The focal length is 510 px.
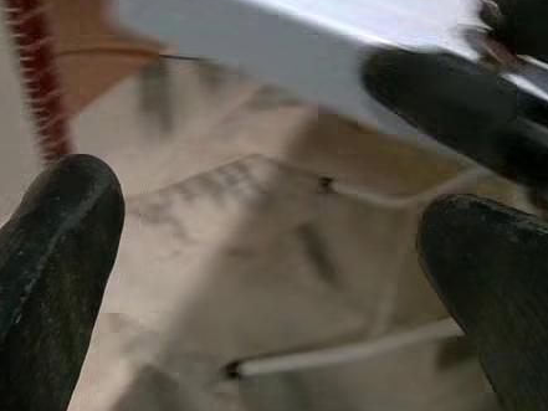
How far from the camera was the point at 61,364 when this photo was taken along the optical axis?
71 mm

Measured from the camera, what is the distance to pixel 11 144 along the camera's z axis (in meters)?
0.787

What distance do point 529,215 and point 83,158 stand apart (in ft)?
0.264

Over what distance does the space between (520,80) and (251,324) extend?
768 mm

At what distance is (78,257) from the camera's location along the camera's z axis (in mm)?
76

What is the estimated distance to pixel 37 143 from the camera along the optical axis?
0.817m

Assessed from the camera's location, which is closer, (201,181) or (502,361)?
(502,361)

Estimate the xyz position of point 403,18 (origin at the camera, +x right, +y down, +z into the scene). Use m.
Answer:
(0.062, -0.090, 0.240)

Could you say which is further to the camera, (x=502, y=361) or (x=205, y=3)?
(x=205, y=3)

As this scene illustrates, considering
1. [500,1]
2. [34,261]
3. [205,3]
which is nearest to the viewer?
[34,261]

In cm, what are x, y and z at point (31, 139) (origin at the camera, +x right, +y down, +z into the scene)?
(-40.5, -11.0, 81.5)

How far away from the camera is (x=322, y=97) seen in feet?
0.785

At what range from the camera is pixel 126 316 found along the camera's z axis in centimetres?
87.9

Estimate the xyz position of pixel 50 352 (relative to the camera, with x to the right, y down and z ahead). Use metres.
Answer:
(-0.030, 0.020, 0.067)

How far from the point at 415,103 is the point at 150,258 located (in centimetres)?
83.4

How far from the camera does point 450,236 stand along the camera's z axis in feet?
0.319

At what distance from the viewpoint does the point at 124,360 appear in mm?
843

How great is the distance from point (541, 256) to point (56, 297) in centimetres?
6.8

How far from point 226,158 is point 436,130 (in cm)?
98.4

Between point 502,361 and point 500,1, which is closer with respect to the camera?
point 502,361

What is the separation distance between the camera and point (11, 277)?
0.061 meters

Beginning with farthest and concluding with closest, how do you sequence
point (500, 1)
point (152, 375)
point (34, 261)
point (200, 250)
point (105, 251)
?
point (200, 250) → point (152, 375) → point (500, 1) → point (105, 251) → point (34, 261)

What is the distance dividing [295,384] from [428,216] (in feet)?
2.667
